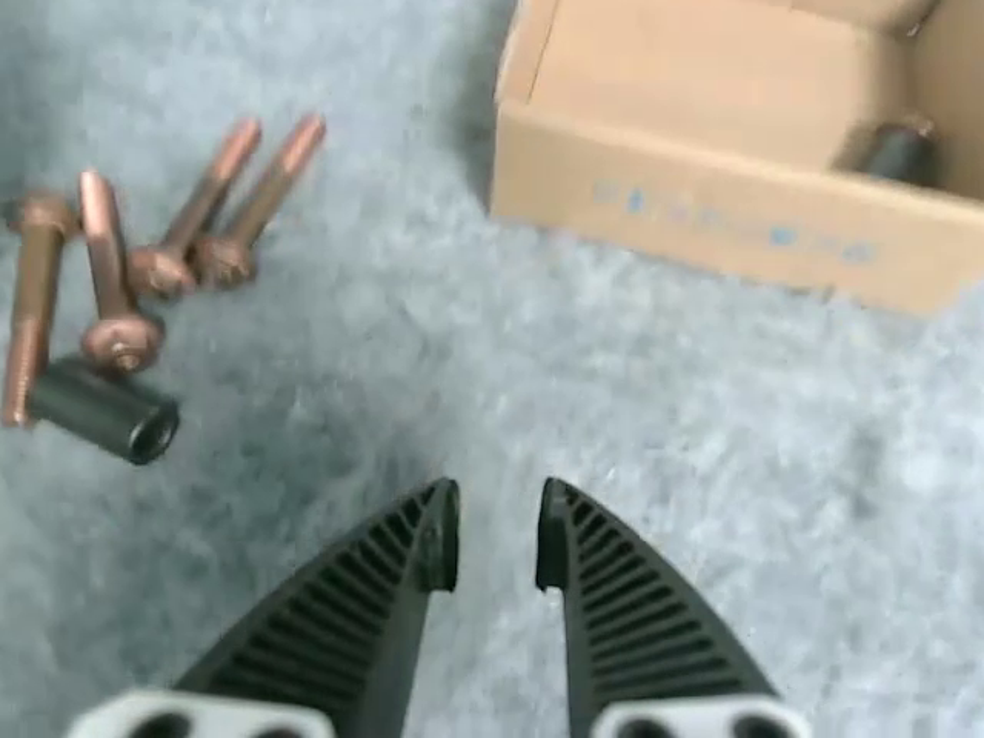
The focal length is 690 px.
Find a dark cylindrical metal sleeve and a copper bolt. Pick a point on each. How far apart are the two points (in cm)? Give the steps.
Dark cylindrical metal sleeve: pixel (120, 415), depth ≈ 18.2 cm
Copper bolt: pixel (223, 257), depth ≈ 20.8 cm
Offset across the image ≈ 4.8 cm
Depth offset = 20.8 - 18.2 = 2.6 cm
Total distance = √(offset across the image² + depth offset²) = √(4.8² + 2.6²) = 5.5 cm
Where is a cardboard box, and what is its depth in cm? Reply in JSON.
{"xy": [729, 165], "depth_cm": 19.1}
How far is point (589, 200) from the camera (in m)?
0.215
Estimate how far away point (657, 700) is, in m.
0.080
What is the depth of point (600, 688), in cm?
8.2
